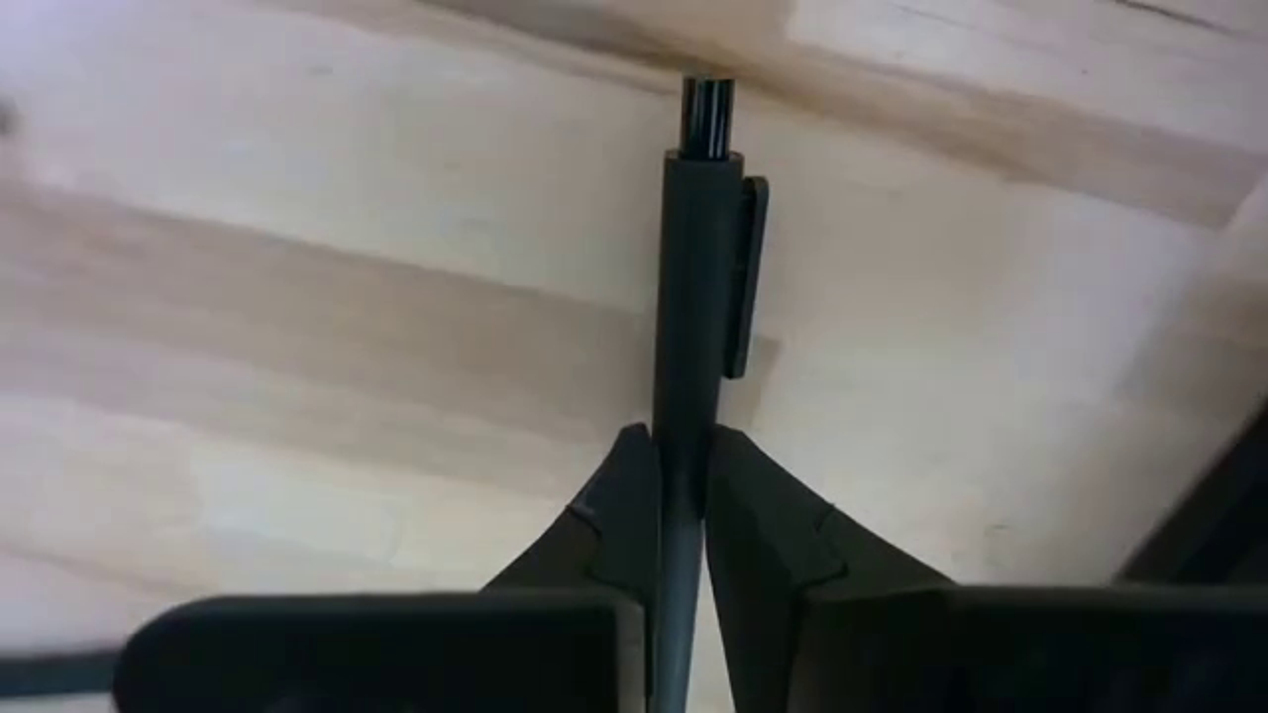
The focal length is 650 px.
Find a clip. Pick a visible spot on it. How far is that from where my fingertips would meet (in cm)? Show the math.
Where the fingertips would meet: at (694, 461), depth ≈ 10.9 cm
Clip: at (745, 278), depth ≈ 9.6 cm
Forward = object depth − fingertip depth = 9.6 − 10.9 = -1.3 cm
Right of the fingertips ≈ 0.6 cm
Down from the fingertips ≈ -2.9 cm
Distance = √(forward² + right² + down²) = √((-1.3)² + 0.6² + (-2.9)²) = 3.2 cm
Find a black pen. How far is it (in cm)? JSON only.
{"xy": [694, 278], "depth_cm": 8.8}
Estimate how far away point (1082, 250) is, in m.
0.10
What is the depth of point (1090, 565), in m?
0.13
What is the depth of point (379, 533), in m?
0.14
